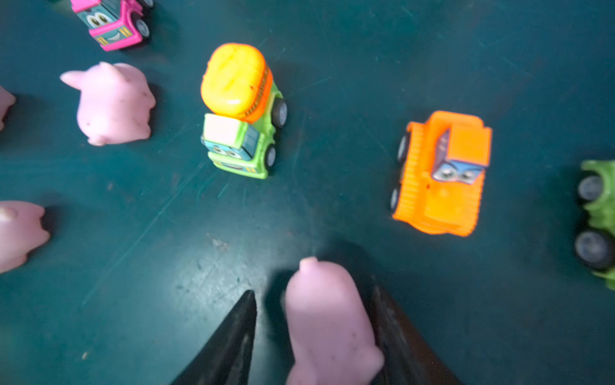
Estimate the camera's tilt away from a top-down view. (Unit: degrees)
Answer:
~12°
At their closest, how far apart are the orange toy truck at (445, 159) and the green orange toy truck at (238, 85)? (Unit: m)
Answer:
~0.057 metres
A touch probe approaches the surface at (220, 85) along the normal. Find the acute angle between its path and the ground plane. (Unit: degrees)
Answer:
~87°
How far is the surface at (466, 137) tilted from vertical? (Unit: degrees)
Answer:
~89°
